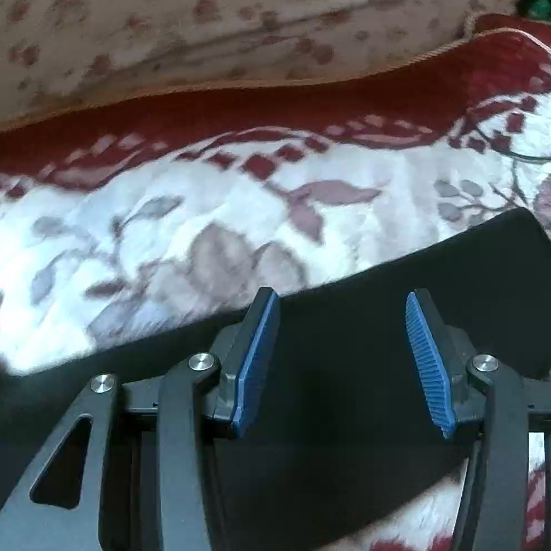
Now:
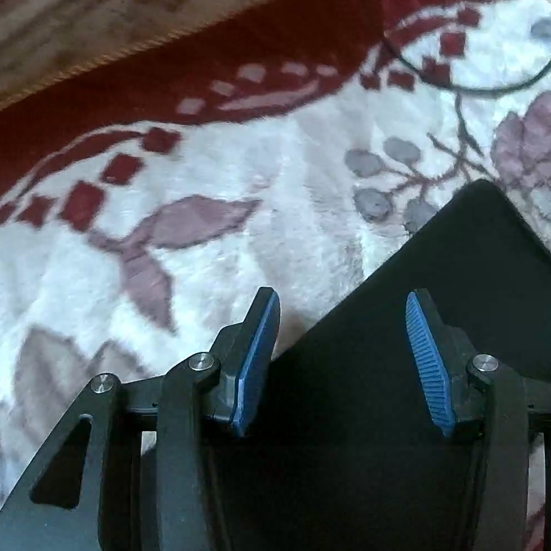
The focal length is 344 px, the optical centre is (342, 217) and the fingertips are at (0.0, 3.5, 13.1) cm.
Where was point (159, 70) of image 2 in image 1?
[314, 101]
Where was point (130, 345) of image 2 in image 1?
[289, 246]
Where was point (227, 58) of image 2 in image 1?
[359, 106]
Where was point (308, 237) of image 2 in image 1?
[408, 216]
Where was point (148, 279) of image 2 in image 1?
[307, 214]
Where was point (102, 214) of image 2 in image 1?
[275, 174]
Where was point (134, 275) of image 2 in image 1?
[296, 210]
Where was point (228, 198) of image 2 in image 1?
[361, 186]
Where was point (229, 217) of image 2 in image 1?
[362, 195]
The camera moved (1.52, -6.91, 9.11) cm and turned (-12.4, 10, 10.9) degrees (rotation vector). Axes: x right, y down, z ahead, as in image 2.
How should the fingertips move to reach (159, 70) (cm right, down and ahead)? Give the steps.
In image 1: (314, 101)
Lens distortion: too large to triangulate
Depth ~ 21.2 cm
Right of the camera ~ -13.6 cm
Down from the camera ~ -10.9 cm
Offset = (right, down, depth) - fingertips = (-13.6, -10.9, 21.2) - (0.0, 3.5, 13.1) = (-13.6, -14.4, 8.1) cm
Between the fingers? no
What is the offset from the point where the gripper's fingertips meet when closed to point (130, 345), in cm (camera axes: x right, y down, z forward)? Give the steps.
In image 1: (289, 246)
Lens distortion: too large to triangulate
Depth ~ 11.1 cm
Right of the camera ~ -8.5 cm
Down from the camera ~ 5.1 cm
Offset = (right, down, depth) - fingertips = (-8.5, 5.1, 11.1) - (0.0, 3.5, 13.1) = (-8.5, 1.6, -2.0) cm
Between the fingers? no
